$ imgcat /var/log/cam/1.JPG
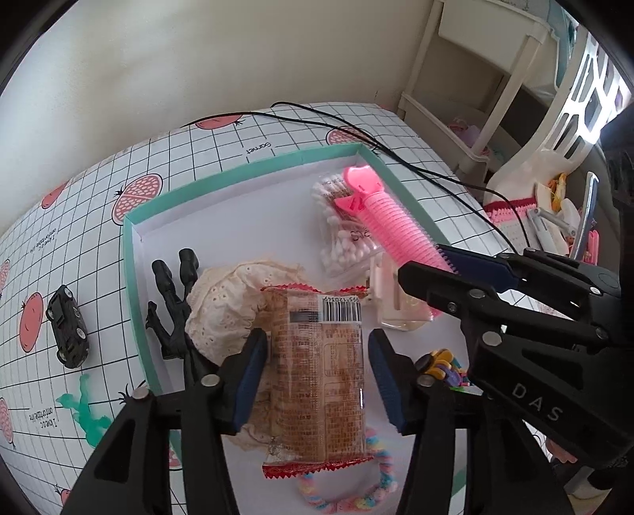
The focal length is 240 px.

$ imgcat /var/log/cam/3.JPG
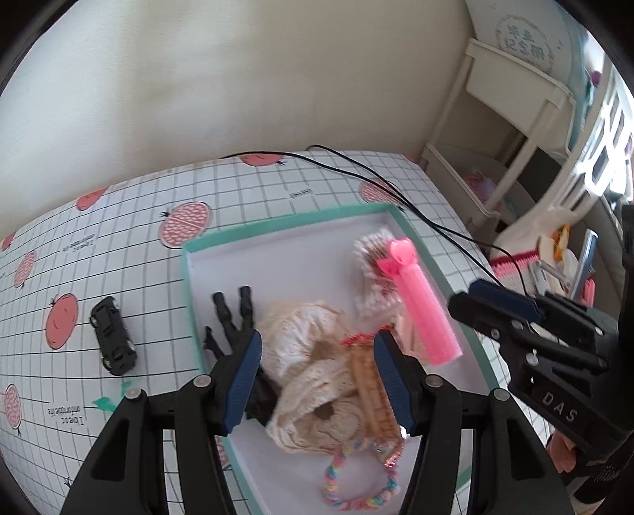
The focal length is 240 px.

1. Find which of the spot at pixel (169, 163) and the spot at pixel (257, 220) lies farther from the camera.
spot at pixel (169, 163)
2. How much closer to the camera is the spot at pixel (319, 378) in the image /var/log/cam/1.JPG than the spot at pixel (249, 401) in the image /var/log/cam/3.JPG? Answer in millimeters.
47
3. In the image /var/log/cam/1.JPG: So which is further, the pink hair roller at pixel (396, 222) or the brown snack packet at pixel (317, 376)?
pink hair roller
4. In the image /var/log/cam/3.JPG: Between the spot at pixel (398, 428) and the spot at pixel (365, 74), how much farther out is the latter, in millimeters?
162
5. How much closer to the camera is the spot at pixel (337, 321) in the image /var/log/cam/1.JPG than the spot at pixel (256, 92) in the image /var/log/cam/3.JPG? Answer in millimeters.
183
